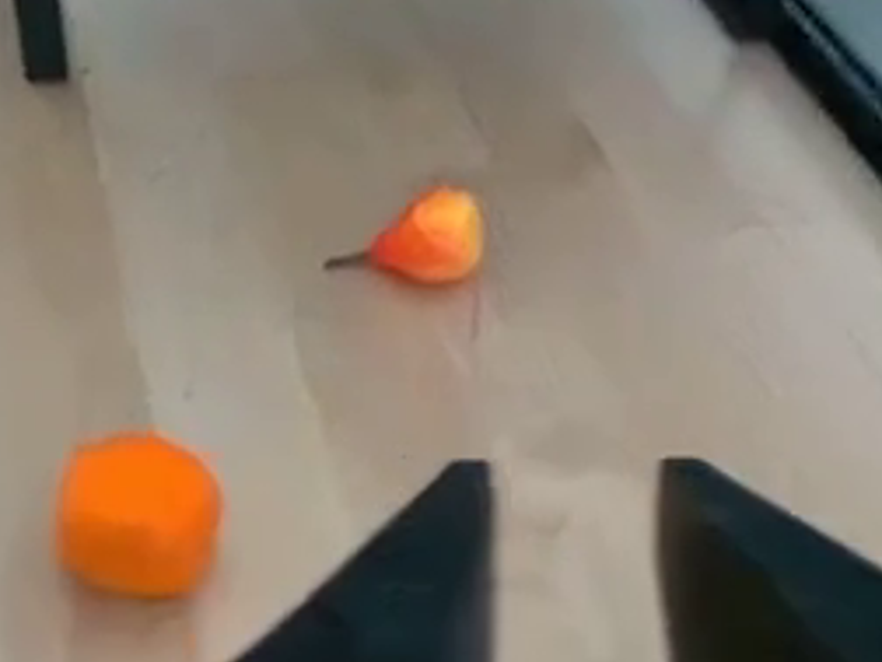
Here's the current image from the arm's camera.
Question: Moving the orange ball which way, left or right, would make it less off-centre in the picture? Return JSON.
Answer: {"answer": "right"}

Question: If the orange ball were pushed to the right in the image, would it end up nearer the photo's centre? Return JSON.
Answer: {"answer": "yes"}

